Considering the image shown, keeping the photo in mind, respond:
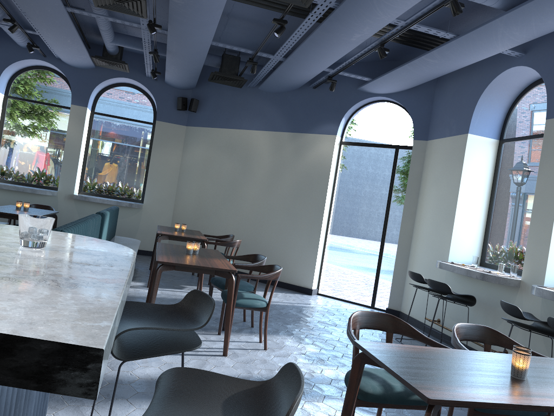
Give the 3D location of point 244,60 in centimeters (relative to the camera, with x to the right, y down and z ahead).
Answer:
(-59, -268, 877)

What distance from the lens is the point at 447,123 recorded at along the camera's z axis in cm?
672

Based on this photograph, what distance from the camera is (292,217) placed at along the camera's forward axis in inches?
325

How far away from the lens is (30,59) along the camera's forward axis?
29.3 ft

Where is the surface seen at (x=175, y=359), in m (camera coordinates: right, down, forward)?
(-0.83, 1.24, 3.92)

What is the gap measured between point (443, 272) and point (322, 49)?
326 cm

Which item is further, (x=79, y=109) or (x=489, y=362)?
(x=79, y=109)

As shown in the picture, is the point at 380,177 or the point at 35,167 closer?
the point at 380,177

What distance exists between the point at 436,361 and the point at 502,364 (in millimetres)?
408

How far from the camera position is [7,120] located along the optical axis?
30.6ft

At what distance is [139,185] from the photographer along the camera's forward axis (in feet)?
32.7

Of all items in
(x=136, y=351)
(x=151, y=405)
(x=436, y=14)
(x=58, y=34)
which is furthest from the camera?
(x=58, y=34)

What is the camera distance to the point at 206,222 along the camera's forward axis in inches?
362

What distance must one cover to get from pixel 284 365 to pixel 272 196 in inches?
283

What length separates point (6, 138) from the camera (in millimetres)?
9330

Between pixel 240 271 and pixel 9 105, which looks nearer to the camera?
pixel 240 271

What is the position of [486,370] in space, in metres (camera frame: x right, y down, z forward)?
(0.98, 0.76, 2.24)

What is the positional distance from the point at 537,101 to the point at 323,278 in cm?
412

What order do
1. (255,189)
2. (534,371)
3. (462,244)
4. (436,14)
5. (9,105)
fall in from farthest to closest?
(9,105) → (255,189) → (462,244) → (436,14) → (534,371)

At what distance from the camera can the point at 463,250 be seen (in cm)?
629

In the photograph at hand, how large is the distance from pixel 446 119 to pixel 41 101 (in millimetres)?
7568

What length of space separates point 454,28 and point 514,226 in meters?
2.56

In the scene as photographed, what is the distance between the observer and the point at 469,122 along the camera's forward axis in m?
6.24
